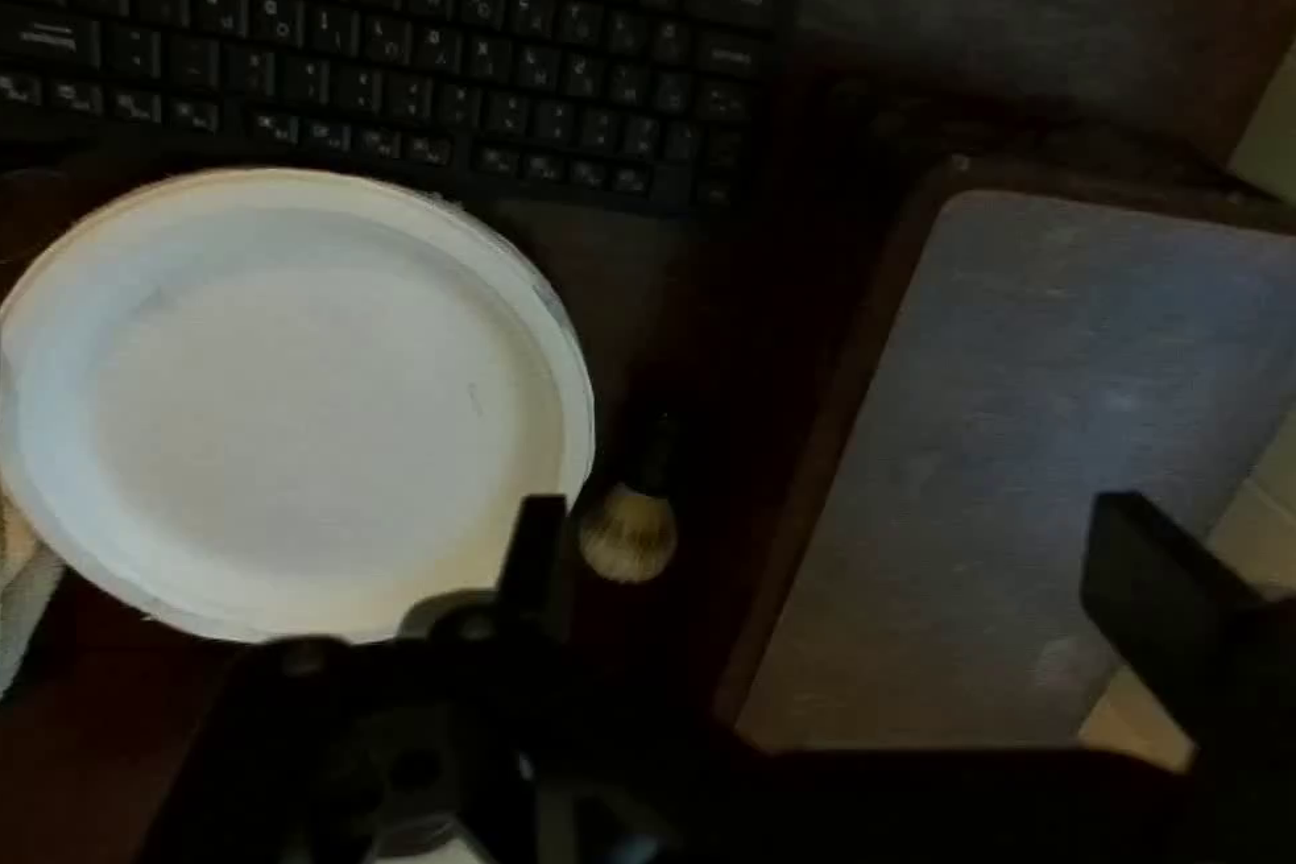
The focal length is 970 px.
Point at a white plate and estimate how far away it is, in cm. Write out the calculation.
Position in the image: (297, 392)
Opposite edges: (1, 405), (592, 405)
Apparent size = 592 − 1 = 591 px
True size ≈ 23.4 cm
Distance from the camera = focal length × true size ÷ apparent size = 970 × 23.4 ÷ 591 = 38.4 cm
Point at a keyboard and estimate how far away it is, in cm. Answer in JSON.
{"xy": [455, 60], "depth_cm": 37.5}
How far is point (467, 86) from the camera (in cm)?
38.4
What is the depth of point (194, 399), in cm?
41.4
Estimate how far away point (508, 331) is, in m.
0.414
